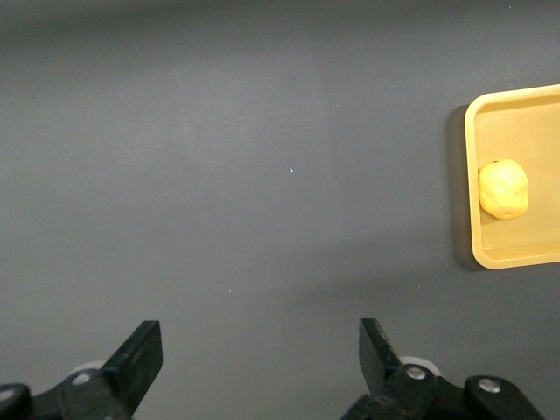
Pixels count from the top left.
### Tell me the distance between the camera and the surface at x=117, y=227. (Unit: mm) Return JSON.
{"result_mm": 543}

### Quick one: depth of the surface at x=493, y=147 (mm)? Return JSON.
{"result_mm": 518}

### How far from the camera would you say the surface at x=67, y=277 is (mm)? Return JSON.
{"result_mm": 553}

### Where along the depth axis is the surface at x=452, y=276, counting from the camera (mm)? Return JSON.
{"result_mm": 547}

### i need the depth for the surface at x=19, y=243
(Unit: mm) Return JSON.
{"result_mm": 547}

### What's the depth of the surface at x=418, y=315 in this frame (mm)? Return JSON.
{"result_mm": 555}

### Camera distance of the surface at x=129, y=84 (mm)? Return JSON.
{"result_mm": 517}

